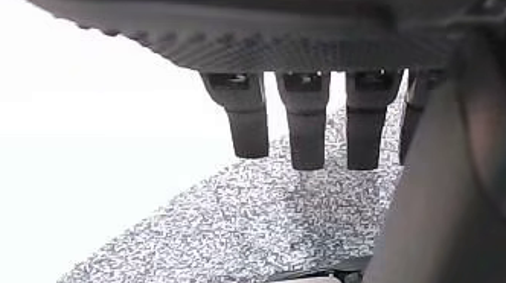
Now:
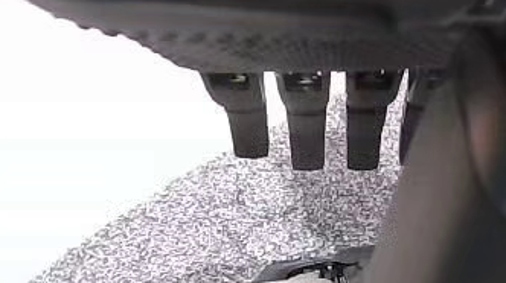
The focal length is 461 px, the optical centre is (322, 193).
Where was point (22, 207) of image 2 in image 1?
[30, 224]
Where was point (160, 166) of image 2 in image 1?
[165, 182]
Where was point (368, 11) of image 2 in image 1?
on the gripper
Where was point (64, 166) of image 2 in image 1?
[72, 184]
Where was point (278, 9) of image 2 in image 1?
on the gripper
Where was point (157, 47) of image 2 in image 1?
on the gripper
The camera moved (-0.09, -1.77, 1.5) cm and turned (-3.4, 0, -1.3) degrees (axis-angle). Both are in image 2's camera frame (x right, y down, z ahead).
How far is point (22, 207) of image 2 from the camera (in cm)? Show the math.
Match in image 1: (30, 224)
Lens distortion: small
Corrected for the turn = (30, 224) rotated by (3.4, 0, 1.3) degrees = (30, 190)
Disparity in y = 190 − 207 = -17 px
Pixels from centre = 190 − 193 = -3 px
Depth = (focal length × move down − pixels from centre × move ahead) / disparity = (461 × (-1.77) − (-3) × 1.5) / (-17) = (-815.97 − (-4.5)) / (-17) = -811.47 / (-17) = 47.7 cm
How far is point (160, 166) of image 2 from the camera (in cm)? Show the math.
Match in image 1: (165, 182)
Lens distortion: small
Corrected for the turn = (165, 182) rotated by (3.4, 0, 1.3) degrees = (165, 151)
Disparity in y = 151 − 166 = -15 px
Pixels from centre = 151 − 193 = -42 px
Depth = (focal length × move down − pixels from centre × move ahead) / disparity = (461 × (-1.77) − (-42) × 1.5) / (-15) = (-815.97 − (-63)) / (-15) = -752.97 / (-15) = 50.2 cm
